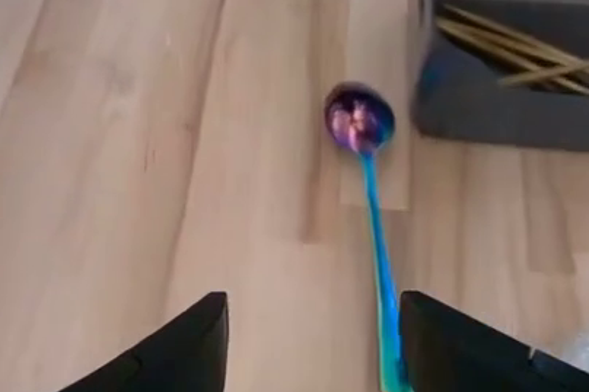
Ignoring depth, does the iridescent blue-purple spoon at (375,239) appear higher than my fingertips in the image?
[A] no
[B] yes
[B] yes
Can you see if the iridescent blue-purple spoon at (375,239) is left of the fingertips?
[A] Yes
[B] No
[B] No
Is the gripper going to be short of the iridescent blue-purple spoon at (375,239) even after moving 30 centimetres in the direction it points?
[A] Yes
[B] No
[B] No
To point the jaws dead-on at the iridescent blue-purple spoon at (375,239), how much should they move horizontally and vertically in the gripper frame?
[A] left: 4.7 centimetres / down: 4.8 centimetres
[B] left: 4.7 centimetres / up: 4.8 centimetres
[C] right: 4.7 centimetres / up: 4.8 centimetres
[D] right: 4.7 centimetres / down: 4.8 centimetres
[D] right: 4.7 centimetres / down: 4.8 centimetres
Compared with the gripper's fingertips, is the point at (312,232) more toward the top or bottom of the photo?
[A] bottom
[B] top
[B] top
